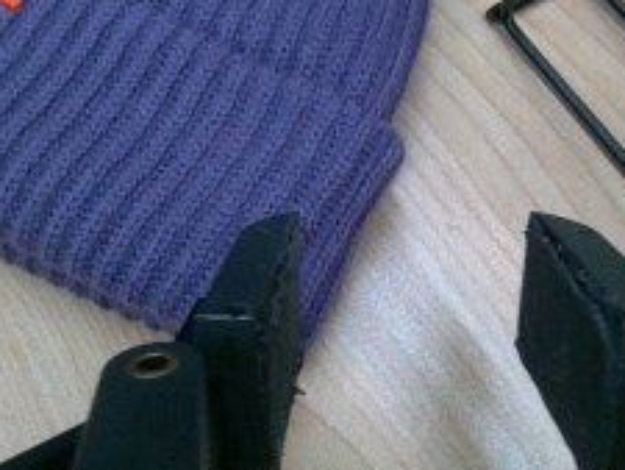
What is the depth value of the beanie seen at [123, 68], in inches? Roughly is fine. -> 6 in
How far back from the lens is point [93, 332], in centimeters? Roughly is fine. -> 15 cm
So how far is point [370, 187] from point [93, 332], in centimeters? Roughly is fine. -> 7 cm
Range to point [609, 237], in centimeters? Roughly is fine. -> 15 cm
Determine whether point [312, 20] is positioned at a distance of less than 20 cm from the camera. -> yes
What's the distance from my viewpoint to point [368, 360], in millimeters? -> 140 mm
